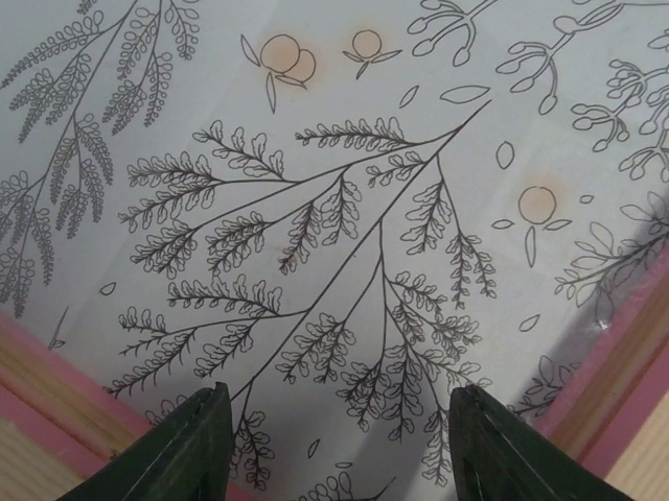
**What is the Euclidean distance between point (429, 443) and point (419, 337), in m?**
0.025

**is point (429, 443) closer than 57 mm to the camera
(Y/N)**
N

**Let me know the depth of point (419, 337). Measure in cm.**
10.5

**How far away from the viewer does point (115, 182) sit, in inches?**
4.2

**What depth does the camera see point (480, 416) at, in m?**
0.077

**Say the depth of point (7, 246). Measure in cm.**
10.5

